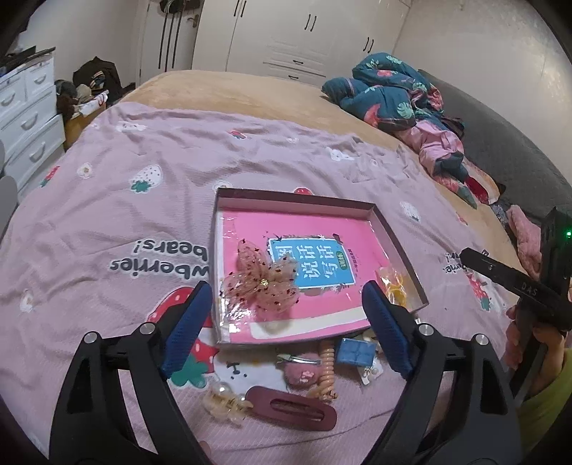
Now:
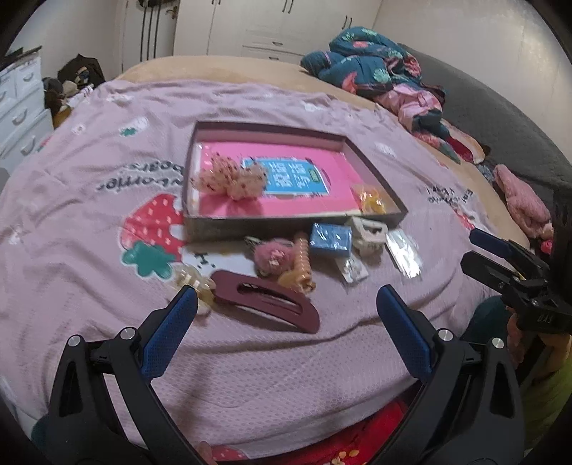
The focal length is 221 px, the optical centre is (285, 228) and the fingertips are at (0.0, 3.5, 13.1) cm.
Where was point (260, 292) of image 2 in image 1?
[290, 404]
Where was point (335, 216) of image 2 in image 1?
[362, 328]
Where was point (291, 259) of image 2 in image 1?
[318, 373]
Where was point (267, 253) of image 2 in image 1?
[298, 373]
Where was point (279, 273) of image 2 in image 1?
[307, 385]
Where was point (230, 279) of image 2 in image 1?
[264, 395]
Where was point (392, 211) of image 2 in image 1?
[414, 305]
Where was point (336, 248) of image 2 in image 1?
[360, 363]
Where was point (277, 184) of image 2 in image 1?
[305, 275]
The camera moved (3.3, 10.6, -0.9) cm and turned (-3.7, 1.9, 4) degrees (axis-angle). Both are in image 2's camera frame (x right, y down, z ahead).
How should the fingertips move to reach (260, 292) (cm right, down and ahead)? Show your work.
In image 1: (290, 404)
Lens distortion: too large to triangulate
Depth ≈ 18.6 cm
Right of the camera ≈ -2.2 cm
Down from the camera ≈ 5.7 cm
Offset = (right, down, depth) − fingertips = (-2.2, 5.7, 18.6) − (0.0, 3.5, 13.1) = (-2.2, 2.2, 5.5) cm
Is that point where the fingertips would close? no
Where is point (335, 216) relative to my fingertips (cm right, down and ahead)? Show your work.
In image 1: (362, 328)
Lens distortion: too large to triangulate
Depth ≈ 24.1 cm
Right of the camera = (x − centre x) × depth / focal length = (335 − 285) × 24.1 / 221 = 5.5 cm
Down from the camera = (y − centre y) × depth / focal length = (216 − 228) × 24.1 / 221 = -1.3 cm
Offset = (right, down, depth) − fingertips = (5.5, -1.3, 24.1) − (0.0, 3.5, 13.1) = (5.5, -4.8, 11.0) cm
Is that point where the fingertips would close? no
